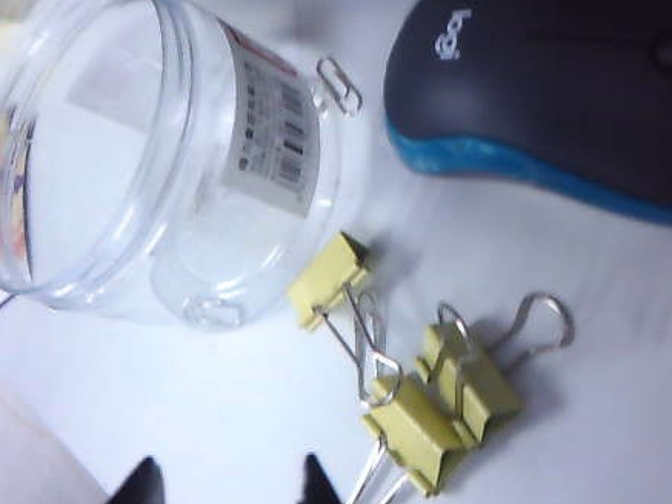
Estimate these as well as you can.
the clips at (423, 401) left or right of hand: right
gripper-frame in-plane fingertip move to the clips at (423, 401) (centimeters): 3.7 right, 4.8 down
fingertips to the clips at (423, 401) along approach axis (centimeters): 5.5
